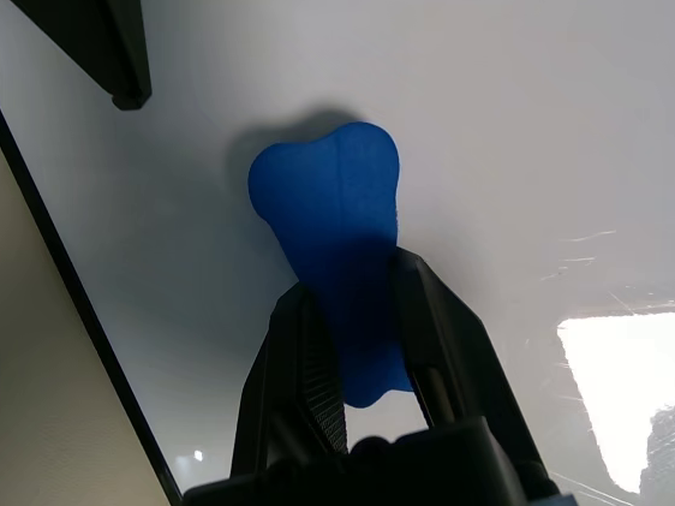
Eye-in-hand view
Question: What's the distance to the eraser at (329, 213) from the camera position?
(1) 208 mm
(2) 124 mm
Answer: 2

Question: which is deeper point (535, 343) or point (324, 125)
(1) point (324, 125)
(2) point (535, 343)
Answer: 2

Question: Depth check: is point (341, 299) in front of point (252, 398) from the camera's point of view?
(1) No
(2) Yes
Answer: 1

